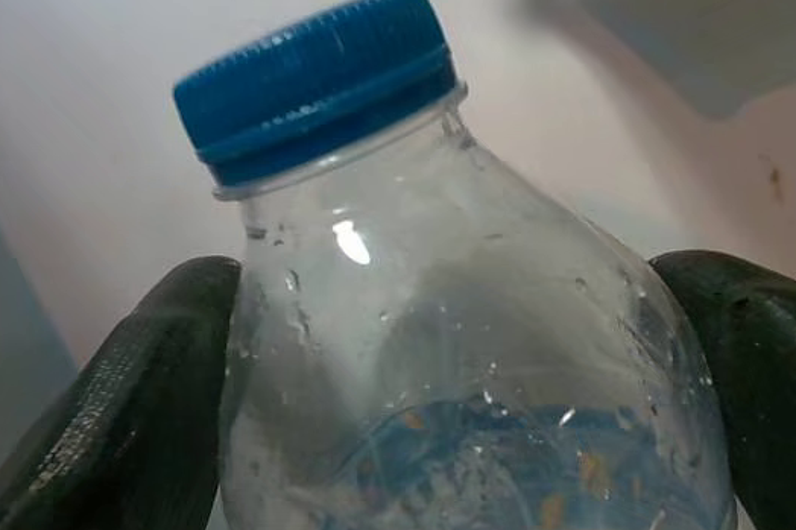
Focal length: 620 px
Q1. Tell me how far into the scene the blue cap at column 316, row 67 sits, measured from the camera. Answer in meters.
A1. 0.061

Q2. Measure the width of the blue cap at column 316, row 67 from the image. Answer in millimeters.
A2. 13

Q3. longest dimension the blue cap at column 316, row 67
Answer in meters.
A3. 0.030

